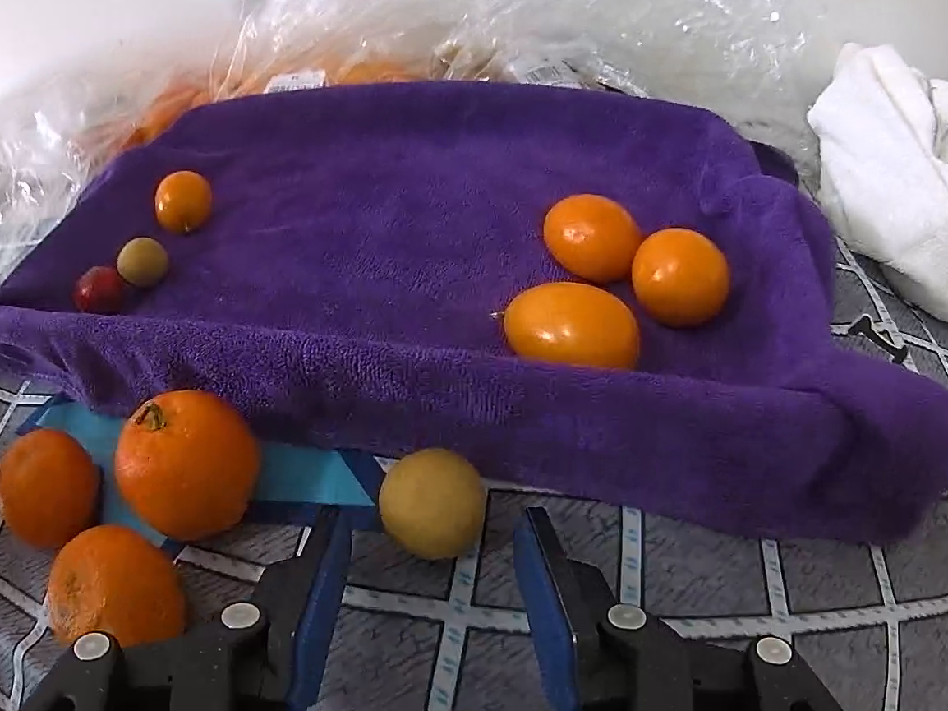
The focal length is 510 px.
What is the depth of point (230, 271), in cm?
20.4
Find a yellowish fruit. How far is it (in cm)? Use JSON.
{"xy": [431, 494], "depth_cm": 11.4}
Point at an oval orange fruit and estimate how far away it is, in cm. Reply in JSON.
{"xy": [678, 275], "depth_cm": 14.5}
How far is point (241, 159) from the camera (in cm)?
26.4
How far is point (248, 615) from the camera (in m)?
0.075
